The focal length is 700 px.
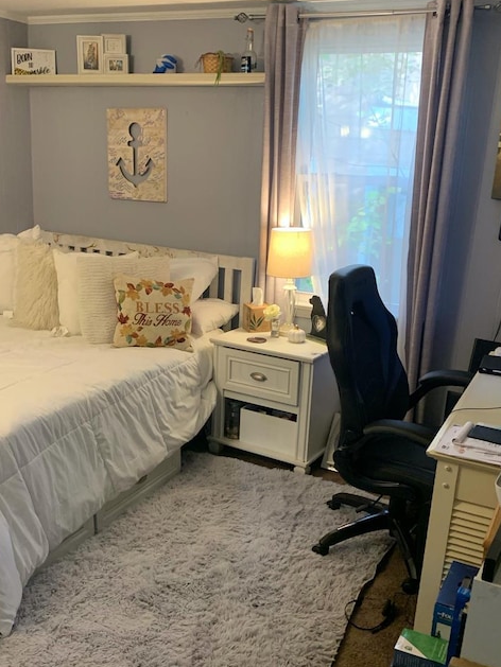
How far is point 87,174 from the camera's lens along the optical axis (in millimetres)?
4317

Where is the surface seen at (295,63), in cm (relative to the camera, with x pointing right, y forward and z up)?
(22, 346, 130)

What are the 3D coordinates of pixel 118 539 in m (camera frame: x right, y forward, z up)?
(-0.54, 2.79, -0.84)

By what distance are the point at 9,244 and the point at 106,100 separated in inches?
40.3

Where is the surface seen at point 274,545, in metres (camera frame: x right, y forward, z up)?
(0.10, 2.77, -0.85)

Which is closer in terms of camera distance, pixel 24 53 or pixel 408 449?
pixel 408 449

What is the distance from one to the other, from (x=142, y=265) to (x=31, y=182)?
4.89ft

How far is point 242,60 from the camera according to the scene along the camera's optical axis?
3.65 meters

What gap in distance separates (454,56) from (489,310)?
1.13m

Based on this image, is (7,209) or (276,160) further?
(7,209)

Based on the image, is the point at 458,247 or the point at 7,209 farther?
the point at 7,209

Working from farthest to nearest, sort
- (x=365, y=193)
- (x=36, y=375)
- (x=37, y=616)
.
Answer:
1. (x=365, y=193)
2. (x=36, y=375)
3. (x=37, y=616)

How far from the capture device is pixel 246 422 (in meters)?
3.57

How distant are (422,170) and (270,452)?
153 centimetres

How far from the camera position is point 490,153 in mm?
3227

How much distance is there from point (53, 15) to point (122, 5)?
61 centimetres

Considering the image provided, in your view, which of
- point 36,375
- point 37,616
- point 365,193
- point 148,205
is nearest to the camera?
point 37,616

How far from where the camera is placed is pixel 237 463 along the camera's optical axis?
11.5ft

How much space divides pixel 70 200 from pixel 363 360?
2.58 m

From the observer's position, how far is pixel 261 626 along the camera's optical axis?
229 centimetres

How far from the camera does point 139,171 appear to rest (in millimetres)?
4130

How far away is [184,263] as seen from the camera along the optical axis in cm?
383

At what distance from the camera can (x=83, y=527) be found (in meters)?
2.77
